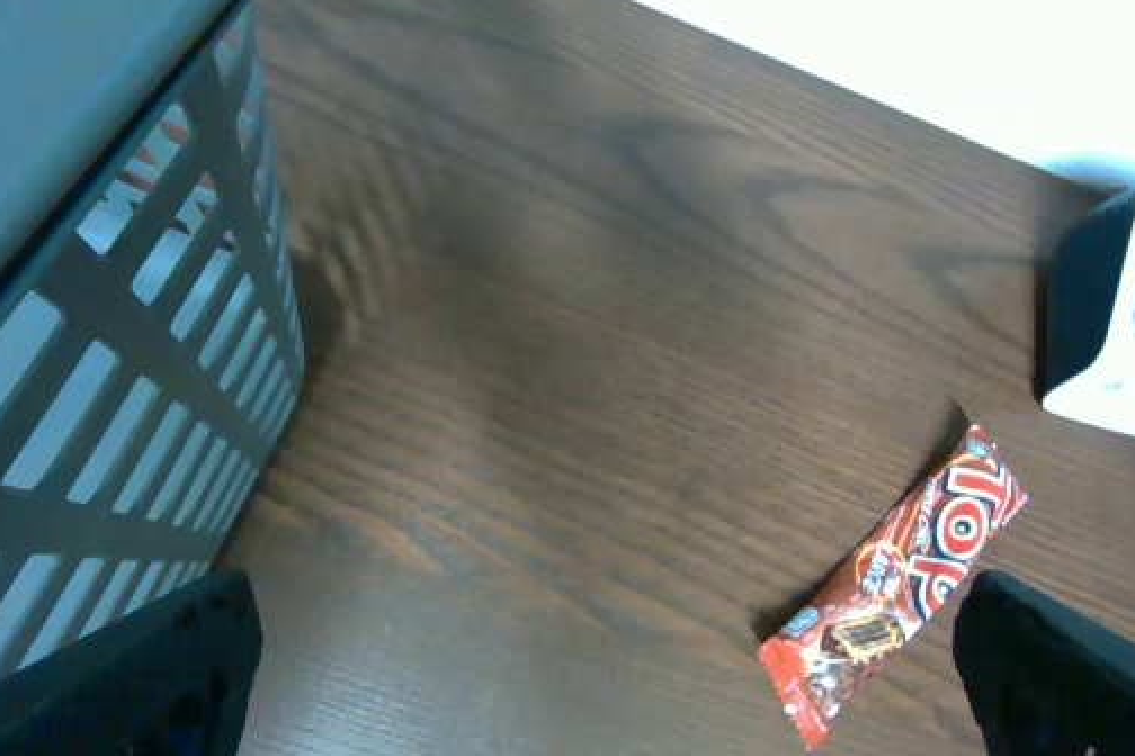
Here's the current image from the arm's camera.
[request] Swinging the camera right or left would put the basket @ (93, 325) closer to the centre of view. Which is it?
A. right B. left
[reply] B.
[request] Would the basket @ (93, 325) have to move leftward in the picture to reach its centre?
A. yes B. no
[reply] B.
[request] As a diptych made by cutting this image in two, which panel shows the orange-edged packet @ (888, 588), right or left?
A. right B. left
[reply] A.
